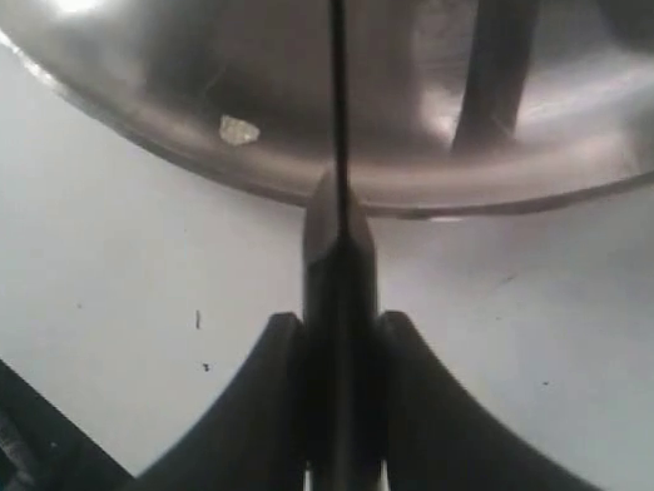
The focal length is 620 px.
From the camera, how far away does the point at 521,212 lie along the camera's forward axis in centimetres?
14.7

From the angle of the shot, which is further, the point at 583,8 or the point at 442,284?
the point at 442,284

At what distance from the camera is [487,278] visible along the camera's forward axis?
158mm

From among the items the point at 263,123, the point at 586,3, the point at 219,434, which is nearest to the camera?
the point at 219,434

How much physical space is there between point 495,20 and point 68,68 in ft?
0.368

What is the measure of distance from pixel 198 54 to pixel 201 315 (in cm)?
8.1

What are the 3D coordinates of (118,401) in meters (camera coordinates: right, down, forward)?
(-0.074, 0.055, 0.223)

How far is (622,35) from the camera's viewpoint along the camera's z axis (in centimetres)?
12.2

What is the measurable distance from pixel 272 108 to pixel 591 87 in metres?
0.073

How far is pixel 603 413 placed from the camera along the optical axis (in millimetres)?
165

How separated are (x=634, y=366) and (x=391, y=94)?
90 mm

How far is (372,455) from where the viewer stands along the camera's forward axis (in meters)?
0.105

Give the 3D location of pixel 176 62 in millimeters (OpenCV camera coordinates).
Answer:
(-38, -47, 155)

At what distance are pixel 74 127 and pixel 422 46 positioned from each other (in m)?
0.102

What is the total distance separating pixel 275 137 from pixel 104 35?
5.2cm

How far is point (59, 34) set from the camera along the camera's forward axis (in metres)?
0.163

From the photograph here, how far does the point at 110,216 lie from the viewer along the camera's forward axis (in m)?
0.186

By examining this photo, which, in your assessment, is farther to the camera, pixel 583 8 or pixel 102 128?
pixel 102 128

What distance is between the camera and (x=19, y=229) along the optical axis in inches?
7.90

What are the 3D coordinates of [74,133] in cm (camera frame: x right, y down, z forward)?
(-7.2, -3.2, 17.6)

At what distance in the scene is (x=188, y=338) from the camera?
19.9cm

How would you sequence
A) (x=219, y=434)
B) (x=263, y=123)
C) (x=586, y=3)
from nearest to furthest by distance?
(x=219, y=434) < (x=586, y=3) < (x=263, y=123)
